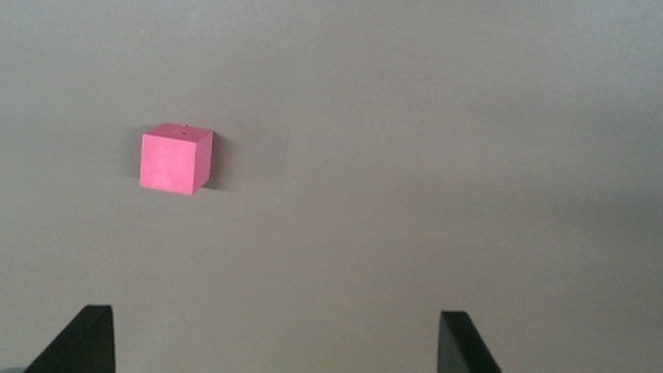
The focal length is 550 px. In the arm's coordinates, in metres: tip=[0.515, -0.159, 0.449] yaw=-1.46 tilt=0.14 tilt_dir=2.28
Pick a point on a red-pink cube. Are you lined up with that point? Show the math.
Red-pink cube: at (175, 155)
Going straight down, the gripper lands at: (350, 120)
Error right in the picture ≈ -0.181 m
Error up in the picture ≈ -0.030 m
Picture right, in the arm's axes = (cos(yaw), sin(yaw)) = (cos(-1.46), sin(-1.46)) = (0.111, -0.994)
Picture up, in the arm's axes = (-sin(yaw), cos(yaw)) = (0.994, 0.111)
Move = error right × picture right + error up × picture up = -0.181 × (0.111, -0.994) + (-0.030) × (0.994, 0.111) = (-0.050, 0.177) m
New position = tip + move = (0.515, -0.159) + (-0.050, 0.177) = (0.465, 0.018) m
Length of the move = √((-0.050)² + 0.177²) = 0.184 m
Lined up (within 0.02 m)? 0.184 ≥ 0.02, so no
